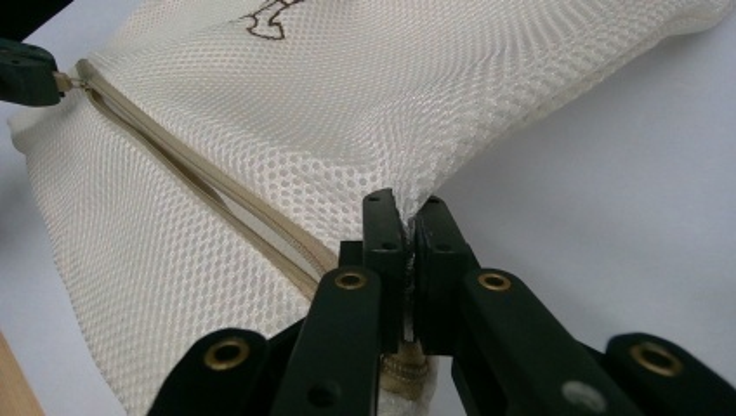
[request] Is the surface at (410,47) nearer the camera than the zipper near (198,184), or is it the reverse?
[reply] The zipper near (198,184).
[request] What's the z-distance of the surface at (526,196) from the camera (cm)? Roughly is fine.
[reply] 17 cm.
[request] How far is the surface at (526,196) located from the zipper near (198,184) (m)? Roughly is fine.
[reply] 0.15 m.
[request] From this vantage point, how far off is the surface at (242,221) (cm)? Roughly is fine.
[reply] 15 cm.
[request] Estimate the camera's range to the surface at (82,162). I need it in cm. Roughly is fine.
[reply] 20 cm.
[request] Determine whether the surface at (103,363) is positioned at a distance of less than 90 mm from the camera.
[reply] No.
